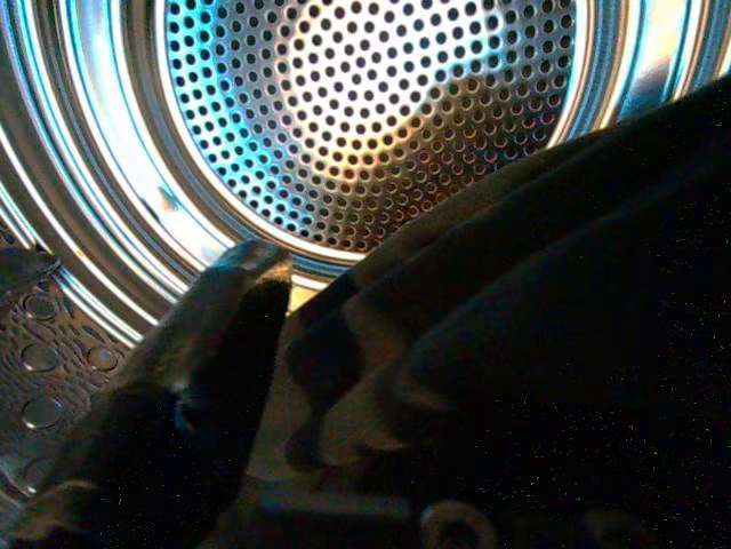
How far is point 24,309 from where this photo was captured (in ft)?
1.14

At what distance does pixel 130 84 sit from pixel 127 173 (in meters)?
0.07

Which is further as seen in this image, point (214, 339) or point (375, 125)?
point (375, 125)

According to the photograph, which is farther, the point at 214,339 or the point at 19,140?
the point at 19,140

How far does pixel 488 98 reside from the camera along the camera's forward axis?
0.36 meters

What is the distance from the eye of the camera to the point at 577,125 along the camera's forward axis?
346 mm

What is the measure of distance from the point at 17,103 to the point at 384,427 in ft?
1.33

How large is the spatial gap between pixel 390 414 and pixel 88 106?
0.40m

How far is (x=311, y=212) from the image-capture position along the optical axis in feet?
1.36

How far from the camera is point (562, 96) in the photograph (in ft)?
1.14

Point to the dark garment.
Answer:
[548, 319]

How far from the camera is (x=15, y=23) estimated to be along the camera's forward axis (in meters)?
0.33

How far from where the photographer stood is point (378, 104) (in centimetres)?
37.4

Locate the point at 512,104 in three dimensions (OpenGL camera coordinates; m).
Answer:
(0.112, 0.127, -0.356)

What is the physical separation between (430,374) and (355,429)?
18 mm

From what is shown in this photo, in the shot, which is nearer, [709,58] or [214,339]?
[214,339]

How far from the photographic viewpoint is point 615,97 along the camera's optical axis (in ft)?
1.07

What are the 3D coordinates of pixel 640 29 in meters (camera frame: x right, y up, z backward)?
(0.184, 0.161, -0.310)
